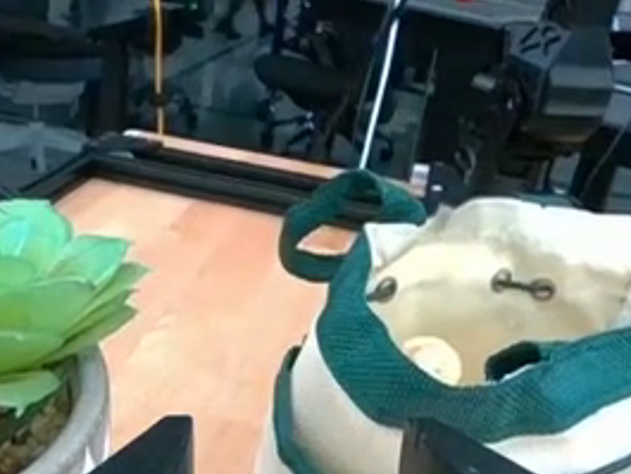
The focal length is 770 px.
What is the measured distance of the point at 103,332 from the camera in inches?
7.44

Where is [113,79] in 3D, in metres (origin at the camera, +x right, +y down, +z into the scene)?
(-0.617, -0.473, 2.331)

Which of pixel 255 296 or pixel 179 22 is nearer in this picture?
pixel 255 296

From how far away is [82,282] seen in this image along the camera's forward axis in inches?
6.94

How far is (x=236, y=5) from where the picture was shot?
3.30m

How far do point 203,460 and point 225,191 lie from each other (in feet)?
1.22

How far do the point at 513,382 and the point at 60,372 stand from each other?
0.11 m

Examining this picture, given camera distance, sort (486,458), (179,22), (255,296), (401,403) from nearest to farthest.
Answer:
(486,458) < (401,403) < (255,296) < (179,22)

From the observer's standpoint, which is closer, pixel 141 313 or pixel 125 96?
pixel 141 313

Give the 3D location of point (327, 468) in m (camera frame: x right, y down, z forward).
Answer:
(0.003, 0.069, 0.226)

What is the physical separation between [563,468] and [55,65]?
8.738 feet

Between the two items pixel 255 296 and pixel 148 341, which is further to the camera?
pixel 255 296

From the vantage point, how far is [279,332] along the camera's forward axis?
0.50 m

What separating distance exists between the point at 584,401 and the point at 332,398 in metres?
0.07

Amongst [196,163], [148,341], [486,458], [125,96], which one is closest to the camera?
[486,458]

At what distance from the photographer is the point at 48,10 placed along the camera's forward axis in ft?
6.87

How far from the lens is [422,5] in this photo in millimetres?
1162

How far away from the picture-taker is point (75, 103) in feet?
9.79

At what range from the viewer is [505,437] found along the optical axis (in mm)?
204

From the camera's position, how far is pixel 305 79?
9.499 ft

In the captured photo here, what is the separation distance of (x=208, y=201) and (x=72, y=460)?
0.55 metres

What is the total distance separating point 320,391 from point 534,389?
0.06m

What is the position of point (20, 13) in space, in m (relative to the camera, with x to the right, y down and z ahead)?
(-0.803, -0.606, 2.069)
